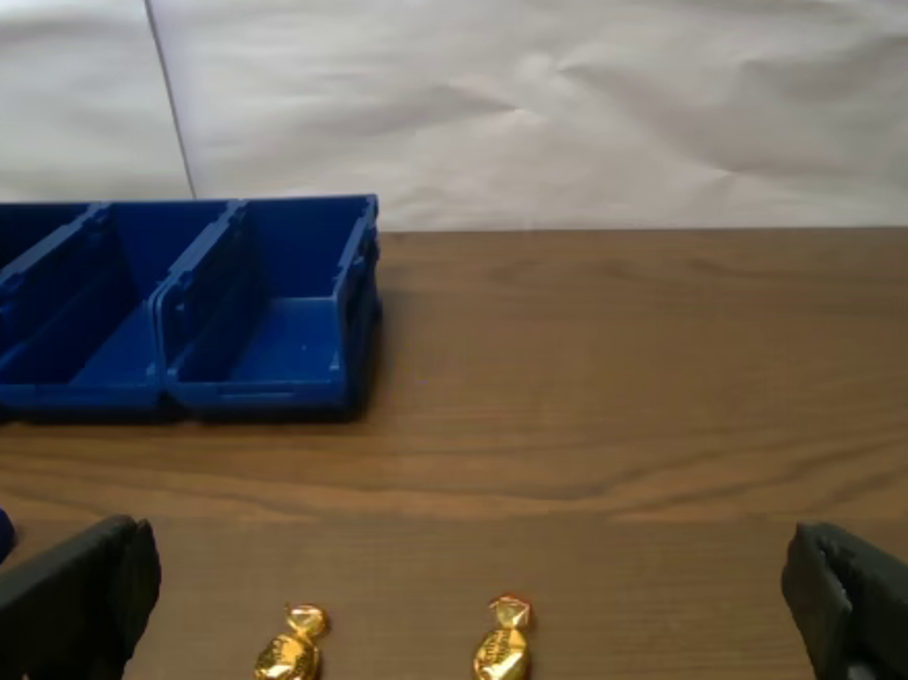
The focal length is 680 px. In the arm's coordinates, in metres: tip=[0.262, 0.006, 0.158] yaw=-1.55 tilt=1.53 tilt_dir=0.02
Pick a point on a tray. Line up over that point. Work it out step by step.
Tray: pixel (278, 331)
Spot straight below the gripper: below the picture
Error right in the picture ~ -0.151 m
Error up in the picture ~ 0.330 m
Picture right, in the arm's axes = (cos(yaw), sin(yaw)) = (cos(-1.55), sin(-1.55)) = (0.021, -1.000)
Picture up, in the arm's axes = (-sin(yaw), cos(yaw)) = (1.000, 0.021)
Move = error right * picture right + error up * picture up = -0.151 * (0.021, -1.000) + 0.330 * (1.000, 0.021) = (0.327, 0.158) m
Goal = tip + move = (0.262, 0.006) + (0.327, 0.158) = (0.589, 0.164) m
Distance to move = sqrt(0.327**2 + 0.158**2) = 0.363 m
Lined up already (within 0.02 m)? 0.363 >= 0.02, so no
